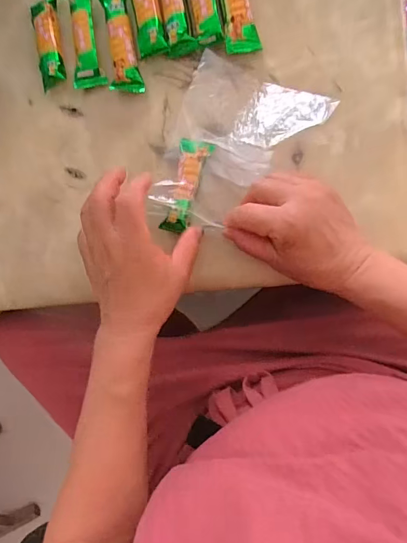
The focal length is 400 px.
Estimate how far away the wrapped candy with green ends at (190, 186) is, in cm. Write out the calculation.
Edge pixels: (198, 141), (175, 233)
True span ≈ 8.7 cm
Span in pixels = √((198 - 175)² + (233 - 141)²) = 95 px
Distance from the camera = focal length × true span / span in pixels = 400 × 8.7 / 95 = 36.6 cm
